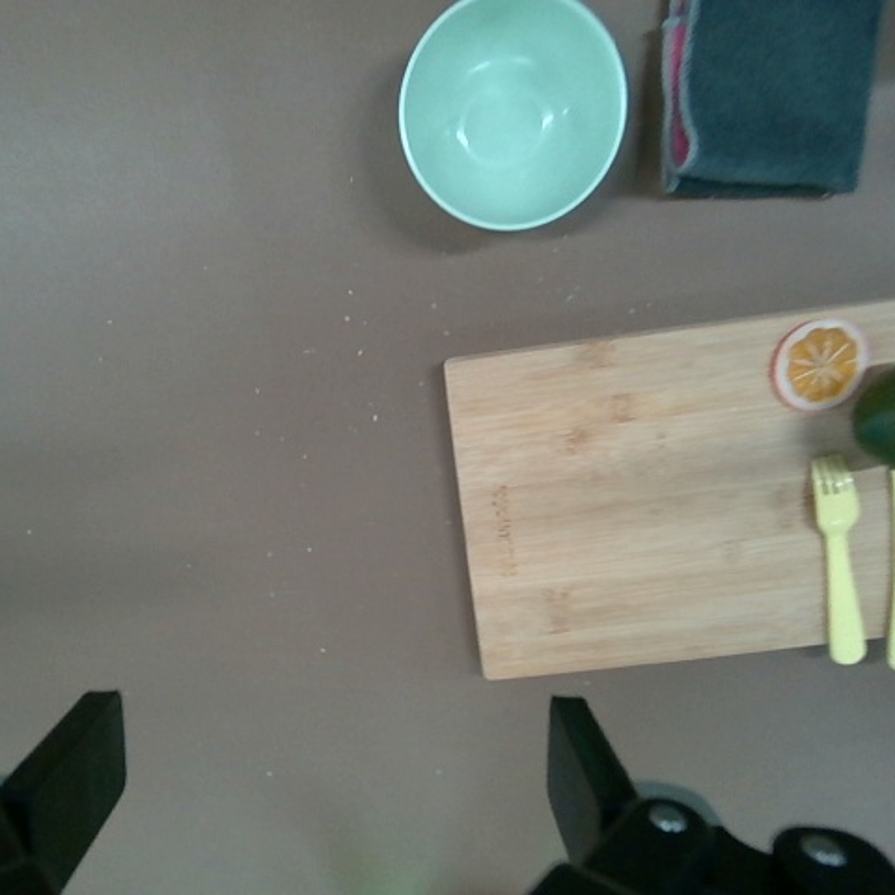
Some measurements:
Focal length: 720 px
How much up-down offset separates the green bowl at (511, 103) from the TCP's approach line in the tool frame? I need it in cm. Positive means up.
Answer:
+23
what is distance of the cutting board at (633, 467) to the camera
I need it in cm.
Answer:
47
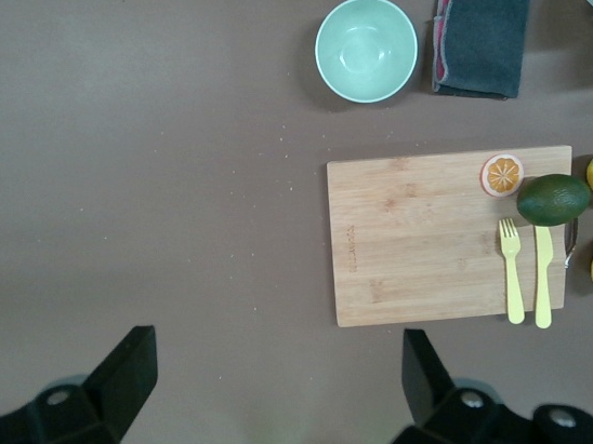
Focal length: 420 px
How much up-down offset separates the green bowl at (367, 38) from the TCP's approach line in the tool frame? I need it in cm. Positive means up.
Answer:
+20
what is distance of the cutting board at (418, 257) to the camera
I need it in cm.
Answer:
58
